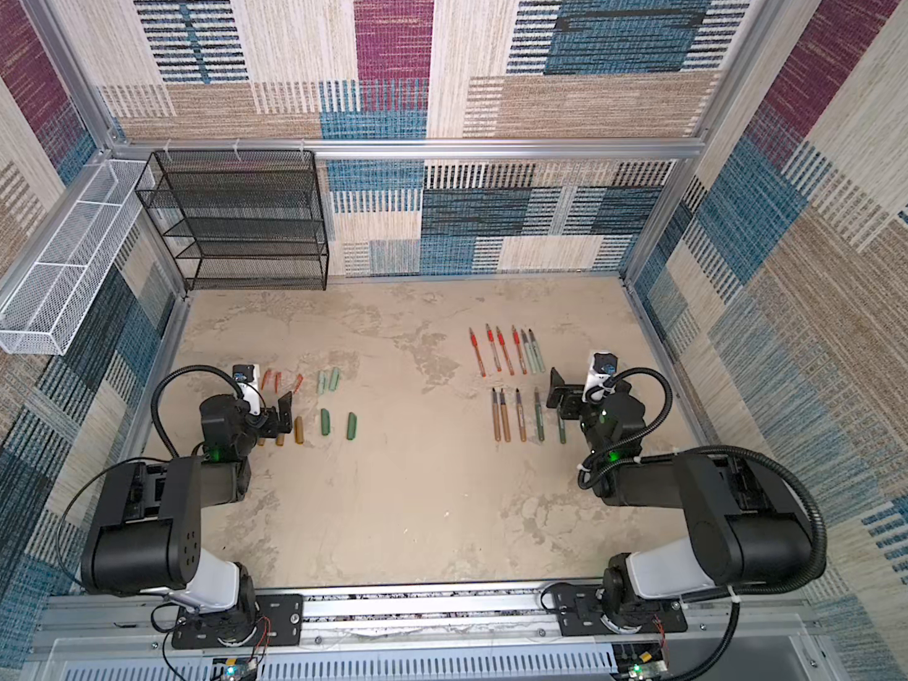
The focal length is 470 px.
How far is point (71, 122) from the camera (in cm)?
85.8
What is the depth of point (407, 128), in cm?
95.0
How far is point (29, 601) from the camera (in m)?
0.738
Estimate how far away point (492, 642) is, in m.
0.728
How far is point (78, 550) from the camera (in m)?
0.856
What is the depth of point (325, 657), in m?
0.721
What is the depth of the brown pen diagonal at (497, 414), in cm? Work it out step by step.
Edges: (495, 387), (499, 440)
Actual span: about 11.4 cm
Apparent span = sqrt((499 - 495)^2 + (440 - 387)^2) = 53 px
Depth = focal length * actual span / apparent span = 470 * 11.4 / 53 = 101.1 cm
